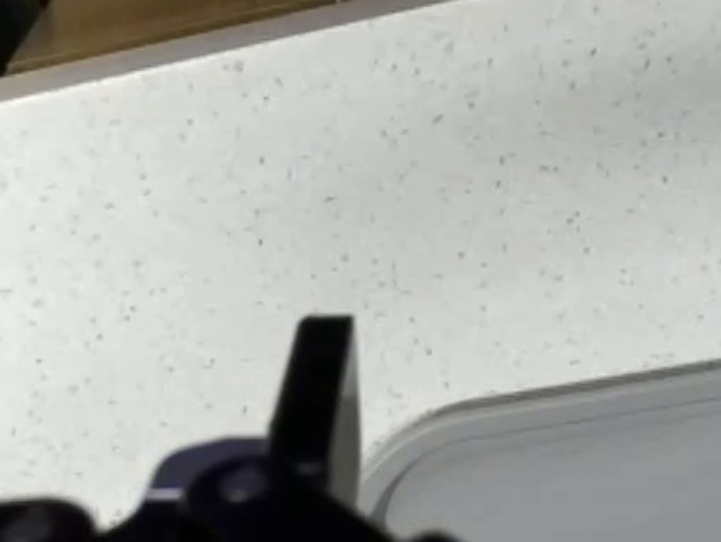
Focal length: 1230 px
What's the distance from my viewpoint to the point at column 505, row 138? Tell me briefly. Roughly 44.1 cm from the viewpoint.
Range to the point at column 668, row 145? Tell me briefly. Its depth is about 44.8 cm.
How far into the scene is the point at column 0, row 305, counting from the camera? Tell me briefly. It's roughly 44.9 cm from the lens.
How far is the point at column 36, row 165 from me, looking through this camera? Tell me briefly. 42.9 cm.
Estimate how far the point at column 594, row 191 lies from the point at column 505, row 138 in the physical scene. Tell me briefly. Around 4.1 cm.
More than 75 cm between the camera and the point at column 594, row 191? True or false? False
